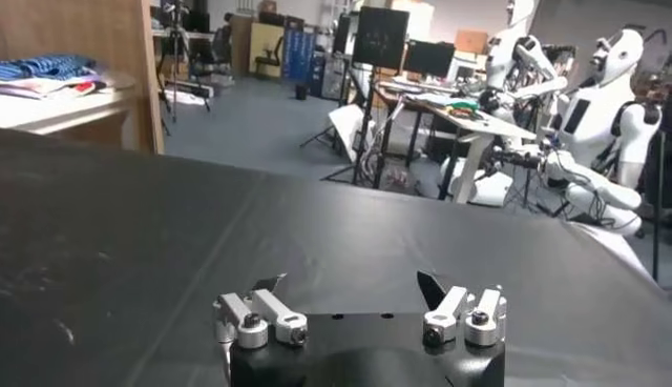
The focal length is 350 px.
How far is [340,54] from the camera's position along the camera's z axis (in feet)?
9.630

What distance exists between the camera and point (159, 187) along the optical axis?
0.528 metres

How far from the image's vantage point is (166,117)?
3.604 m

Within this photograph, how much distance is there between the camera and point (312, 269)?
409 mm

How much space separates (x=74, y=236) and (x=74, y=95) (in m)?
0.730

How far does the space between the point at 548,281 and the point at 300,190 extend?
1.292 feet

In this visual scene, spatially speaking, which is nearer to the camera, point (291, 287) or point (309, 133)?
point (291, 287)

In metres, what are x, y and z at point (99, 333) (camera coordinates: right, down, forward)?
(-0.199, 0.112, 0.284)

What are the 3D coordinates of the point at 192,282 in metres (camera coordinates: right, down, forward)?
(-0.151, 0.086, 0.357)

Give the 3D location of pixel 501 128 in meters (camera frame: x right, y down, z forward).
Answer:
(0.723, -0.311, 1.526)

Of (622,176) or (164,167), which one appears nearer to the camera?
(164,167)

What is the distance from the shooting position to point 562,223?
651 millimetres

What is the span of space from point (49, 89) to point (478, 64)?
603.4 cm

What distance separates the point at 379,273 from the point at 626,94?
1.701 metres

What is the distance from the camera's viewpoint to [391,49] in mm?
2024

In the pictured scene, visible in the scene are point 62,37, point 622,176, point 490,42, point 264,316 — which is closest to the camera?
point 264,316

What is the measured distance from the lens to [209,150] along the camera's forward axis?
9.728 feet

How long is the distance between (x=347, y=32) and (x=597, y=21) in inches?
209.38

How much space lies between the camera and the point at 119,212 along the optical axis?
17.70 inches

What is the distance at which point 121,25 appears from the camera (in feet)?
4.191

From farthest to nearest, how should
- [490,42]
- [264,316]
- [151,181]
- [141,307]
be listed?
[490,42]
[151,181]
[141,307]
[264,316]

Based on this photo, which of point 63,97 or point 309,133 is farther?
point 309,133

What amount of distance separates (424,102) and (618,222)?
1.096 m
